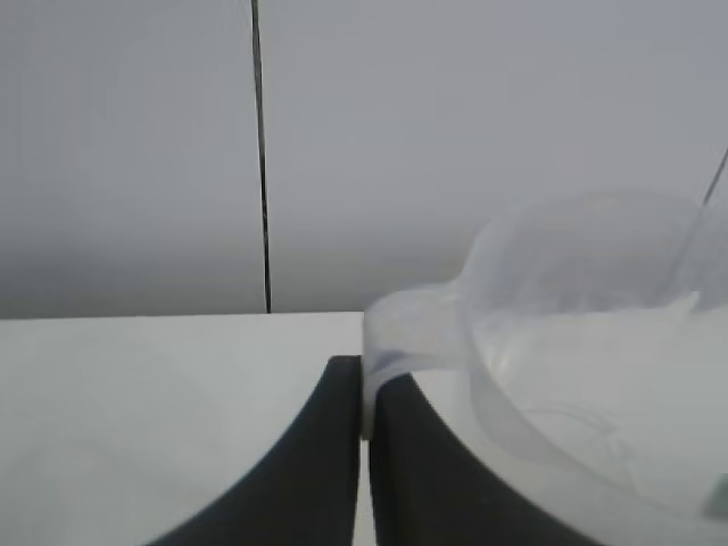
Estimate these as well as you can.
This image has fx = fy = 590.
- how far away is the surface at (x=631, y=106) from the camera in this shot
[inches] Tell me briefly.
- Looks like 19.0 inches.
- Where along the depth axis is the surface at (x=556, y=117), counting from the camera, in inches? Tell me briefly.
- Roughly 19.0 inches from the viewpoint.
- Please tell me the depth of the surface at (x=168, y=367) as seen from the camera. [inches] Tell me briefly.
- 16.2 inches from the camera.
